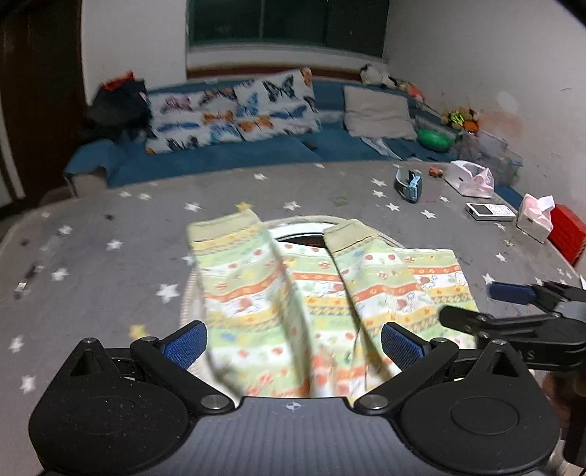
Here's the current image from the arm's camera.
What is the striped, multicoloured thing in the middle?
It is a piece of soft fabric or clothing with pastel stripes.

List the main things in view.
Table, striped fabric, tissue boxes, bench, cushions, gripper

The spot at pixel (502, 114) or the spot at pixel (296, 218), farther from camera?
When the spot at pixel (502, 114) and the spot at pixel (296, 218) are compared by camera distance, the farther is the spot at pixel (502, 114).

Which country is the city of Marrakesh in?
Morocco

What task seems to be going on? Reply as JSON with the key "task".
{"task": "handling or folding fabric on a table"}

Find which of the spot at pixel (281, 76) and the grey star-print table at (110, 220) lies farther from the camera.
Comparing the grey star-print table at (110, 220) and the spot at pixel (281, 76), the more distant object is the spot at pixel (281, 76).

